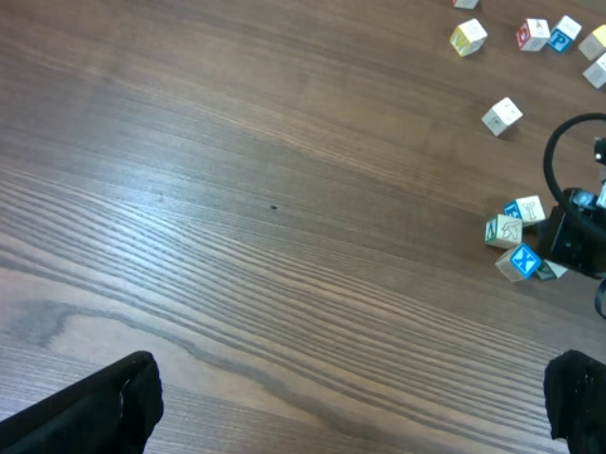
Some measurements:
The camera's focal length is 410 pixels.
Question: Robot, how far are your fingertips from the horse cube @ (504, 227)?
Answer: roughly 0.395 m

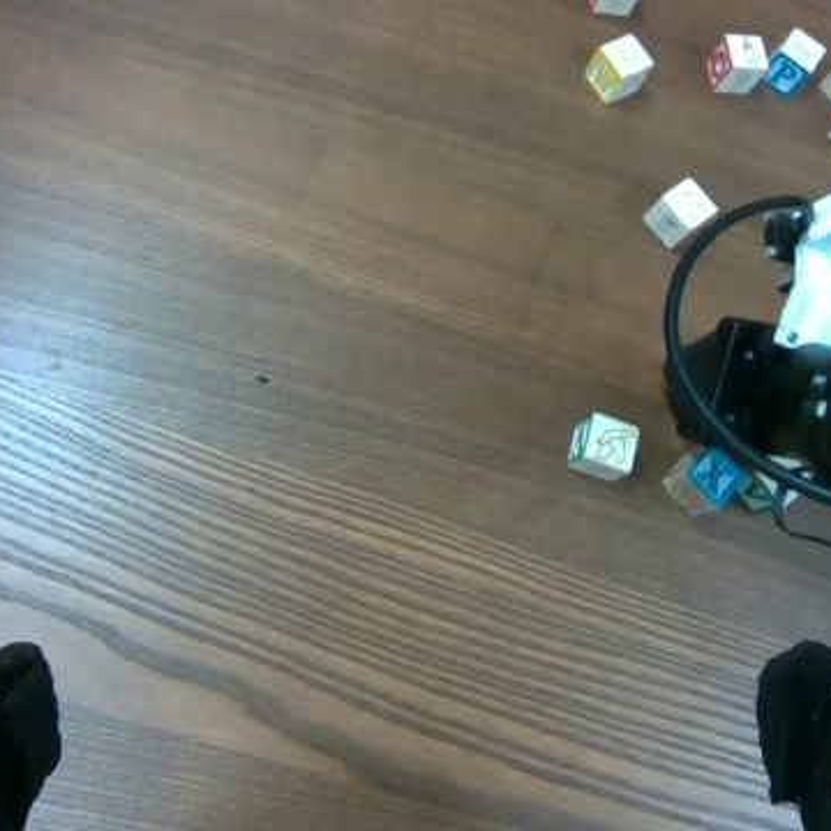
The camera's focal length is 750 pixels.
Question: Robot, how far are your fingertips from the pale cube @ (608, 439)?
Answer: roughly 0.363 m

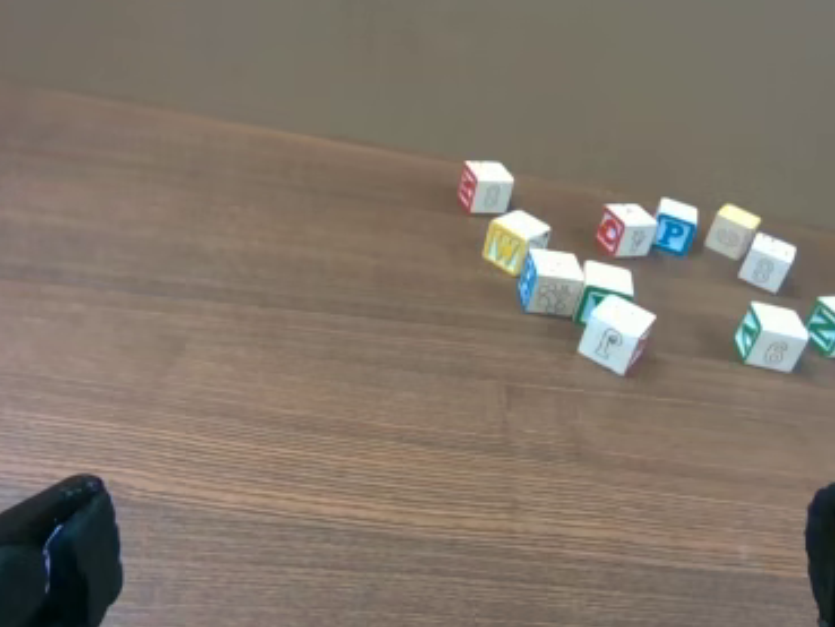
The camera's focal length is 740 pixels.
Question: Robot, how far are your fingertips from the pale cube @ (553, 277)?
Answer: roughly 0.348 m

